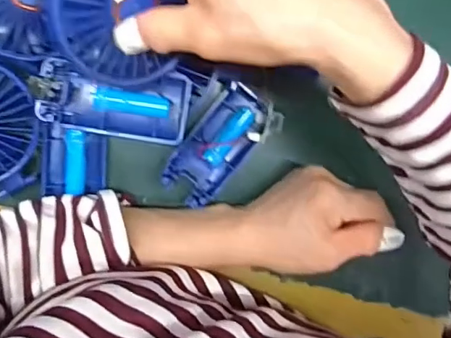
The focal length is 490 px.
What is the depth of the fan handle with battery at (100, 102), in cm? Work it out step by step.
Endpoints: (29, 89), (189, 110)
Real size ≈ 10.5 cm
Size in pixels = √((189 - 29)² + (110 - 89)²) = 161 px
Distance = focal length × real size / size in pixels = 490 × 10.5 / 161 = 32.0 cm
